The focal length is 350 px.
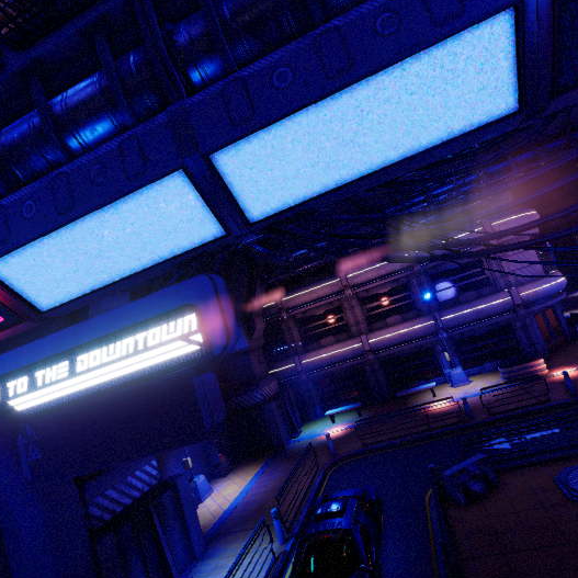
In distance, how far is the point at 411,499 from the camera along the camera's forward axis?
11799 mm

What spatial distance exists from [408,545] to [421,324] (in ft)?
49.0

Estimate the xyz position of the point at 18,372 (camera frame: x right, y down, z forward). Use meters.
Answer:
(-3.35, 1.03, 4.57)

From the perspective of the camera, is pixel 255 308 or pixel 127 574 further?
pixel 255 308

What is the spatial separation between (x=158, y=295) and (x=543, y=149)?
17.9 metres

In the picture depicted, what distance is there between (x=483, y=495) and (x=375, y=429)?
29.5 feet

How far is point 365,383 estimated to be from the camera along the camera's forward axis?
24.9 meters

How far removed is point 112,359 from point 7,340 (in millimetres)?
9832

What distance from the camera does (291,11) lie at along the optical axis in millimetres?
5279

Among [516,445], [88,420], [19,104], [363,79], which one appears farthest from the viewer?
[516,445]

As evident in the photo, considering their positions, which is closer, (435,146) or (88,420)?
(88,420)

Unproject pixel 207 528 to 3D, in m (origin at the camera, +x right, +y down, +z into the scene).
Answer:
(-3.24, 9.69, 14.61)

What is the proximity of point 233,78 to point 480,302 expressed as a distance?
2139 cm

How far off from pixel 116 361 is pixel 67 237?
3.56 meters

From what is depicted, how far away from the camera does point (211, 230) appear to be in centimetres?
640

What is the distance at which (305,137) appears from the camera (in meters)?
5.32

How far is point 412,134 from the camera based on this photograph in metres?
5.26

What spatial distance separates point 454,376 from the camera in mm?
21548

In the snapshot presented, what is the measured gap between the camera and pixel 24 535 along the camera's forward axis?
8419mm

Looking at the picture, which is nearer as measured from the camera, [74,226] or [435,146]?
[435,146]

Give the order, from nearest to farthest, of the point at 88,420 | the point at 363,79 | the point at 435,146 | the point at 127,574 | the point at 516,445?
the point at 88,420
the point at 363,79
the point at 435,146
the point at 127,574
the point at 516,445

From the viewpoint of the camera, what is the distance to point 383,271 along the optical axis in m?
23.7

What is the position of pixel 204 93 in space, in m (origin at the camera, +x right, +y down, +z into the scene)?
(-1.28, -3.01, 5.44)
